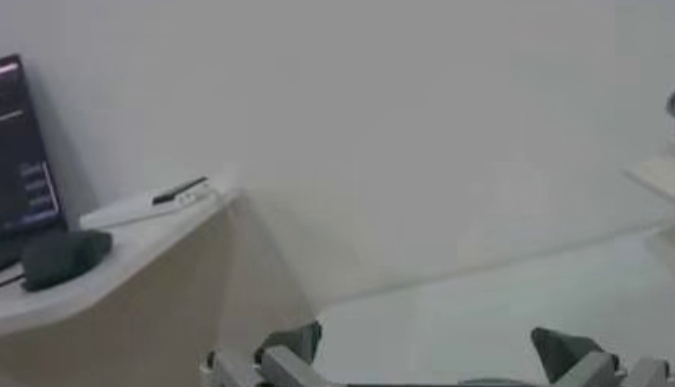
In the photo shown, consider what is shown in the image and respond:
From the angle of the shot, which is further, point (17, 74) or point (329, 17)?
point (17, 74)

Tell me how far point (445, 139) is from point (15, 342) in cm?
79.1

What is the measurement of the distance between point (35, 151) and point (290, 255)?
0.387m

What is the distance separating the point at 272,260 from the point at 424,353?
0.998 feet

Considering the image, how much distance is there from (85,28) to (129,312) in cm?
42.9

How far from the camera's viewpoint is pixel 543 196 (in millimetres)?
691

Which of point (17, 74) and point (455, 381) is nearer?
point (455, 381)

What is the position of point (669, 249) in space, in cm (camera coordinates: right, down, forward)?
(23.5, 3.9, 35.2)

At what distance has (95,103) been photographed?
2.662 ft

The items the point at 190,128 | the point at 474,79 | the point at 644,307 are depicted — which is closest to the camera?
the point at 644,307

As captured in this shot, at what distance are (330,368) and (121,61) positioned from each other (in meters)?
0.506

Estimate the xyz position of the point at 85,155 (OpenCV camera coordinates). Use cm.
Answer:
(-36.2, -5.4, 83.6)

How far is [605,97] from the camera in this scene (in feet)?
2.107

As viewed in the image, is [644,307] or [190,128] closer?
[644,307]

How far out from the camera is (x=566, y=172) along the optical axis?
67.6 centimetres

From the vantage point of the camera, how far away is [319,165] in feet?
2.484

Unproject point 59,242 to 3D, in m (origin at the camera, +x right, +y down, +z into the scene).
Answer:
(-0.260, 0.047, 0.544)

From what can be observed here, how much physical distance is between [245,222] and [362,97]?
0.252 metres

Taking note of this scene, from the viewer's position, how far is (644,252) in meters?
0.611

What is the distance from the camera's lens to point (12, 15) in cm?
80.7

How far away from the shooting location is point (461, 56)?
67.4cm

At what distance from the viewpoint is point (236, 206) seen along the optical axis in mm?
803

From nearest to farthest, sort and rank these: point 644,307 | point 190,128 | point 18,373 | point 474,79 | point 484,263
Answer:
point 644,307
point 474,79
point 484,263
point 190,128
point 18,373
